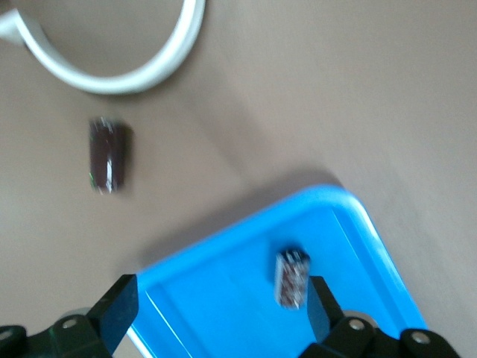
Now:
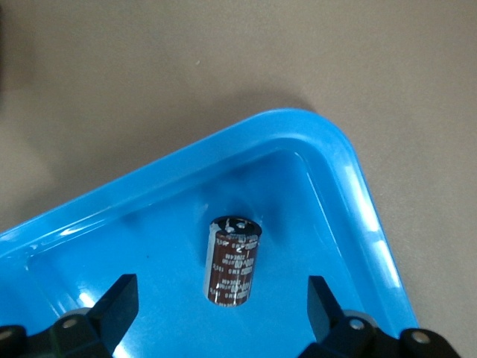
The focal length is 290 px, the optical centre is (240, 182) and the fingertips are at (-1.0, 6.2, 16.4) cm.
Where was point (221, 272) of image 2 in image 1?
[287, 285]
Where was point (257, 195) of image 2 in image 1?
[305, 235]
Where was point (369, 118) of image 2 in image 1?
[372, 181]
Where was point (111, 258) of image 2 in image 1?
[207, 282]
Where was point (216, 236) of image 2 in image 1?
[282, 262]
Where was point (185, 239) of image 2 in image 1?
[259, 266]
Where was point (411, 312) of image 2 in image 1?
[415, 308]
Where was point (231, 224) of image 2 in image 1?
[290, 254]
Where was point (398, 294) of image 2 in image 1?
[405, 296]
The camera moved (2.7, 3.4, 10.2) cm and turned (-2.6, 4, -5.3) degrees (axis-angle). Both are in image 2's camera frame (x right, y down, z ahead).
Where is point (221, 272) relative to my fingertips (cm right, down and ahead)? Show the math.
In image 1: (287, 285)
Lens distortion: small
Corrected for the turn = (287, 285) rotated by (2.6, -4, 5.3) degrees = (257, 273)
Shift in x = 257 − 221 = 36 px
Pixels from centre = 257 − 240 = 17 px
Depth = (focal length × move right − pixels from centre × move ahead) / shift = (290 × 2.7 − 17 × 10.2) / 36 = (783 − 173.4) / 36 = 609.6 / 36 = 16.9 cm
Right of the camera = (x − centre x) × depth / focal length = (221 − 240) × 16.9 / 290 = -1.1 cm
Down from the camera = (y − centre y) × depth / focal length = (272 − 182) × 16.9 / 290 = 5.2 cm
Offset = (right, down, depth) − fingertips = (-1.1, 5.2, 16.9) − (-1.0, 6.2, 16.4) = (-0.1, -1.0, 0.5) cm
Between the fingers? maybe
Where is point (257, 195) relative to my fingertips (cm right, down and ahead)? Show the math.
In image 1: (305, 235)
Lens distortion: small
Corrected for the turn = (305, 235) rotated by (2.6, -4, 5.3) degrees = (279, 226)
Shift in y = 226 − 195 = 31 px
Pixels from centre = 226 − 182 = 44 px
Depth = (focal length × move down − pixels from centre × move ahead) / shift = (290 × 3.4 − 44 × 10.2) / 31 = (986 − 448.8) / 31 = 537.2 / 31 = 17.3 cm
Right of the camera = (x − centre x) × depth / focal length = (257 − 240) × 17.3 / 290 = 1.0 cm
Down from the camera = (y − centre y) × depth / focal length = (195 − 182) × 17.3 / 290 = 0.8 cm
Offset = (right, down, depth) − fingertips = (1.0, 0.8, 17.3) − (-1.0, 6.2, 16.4) = (2.0, -5.4, 0.9) cm
Between the fingers? no
